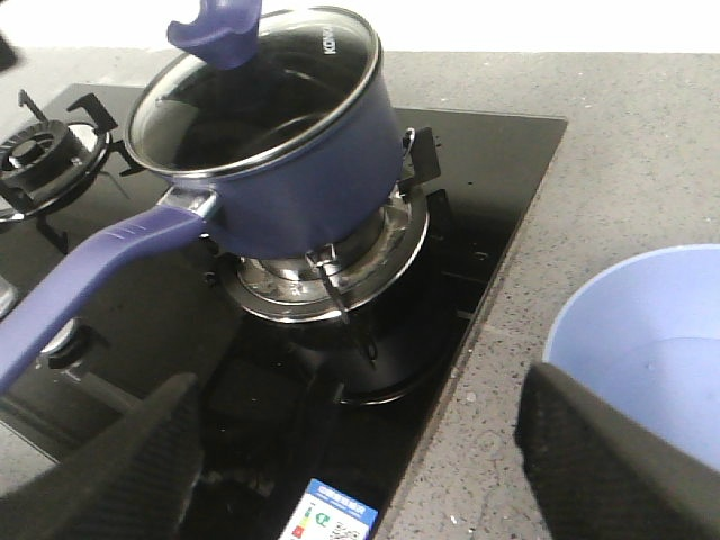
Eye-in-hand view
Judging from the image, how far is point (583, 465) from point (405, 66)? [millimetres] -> 570
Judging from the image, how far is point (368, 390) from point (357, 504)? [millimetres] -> 69
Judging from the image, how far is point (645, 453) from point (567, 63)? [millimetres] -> 512
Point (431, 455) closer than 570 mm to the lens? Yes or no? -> yes
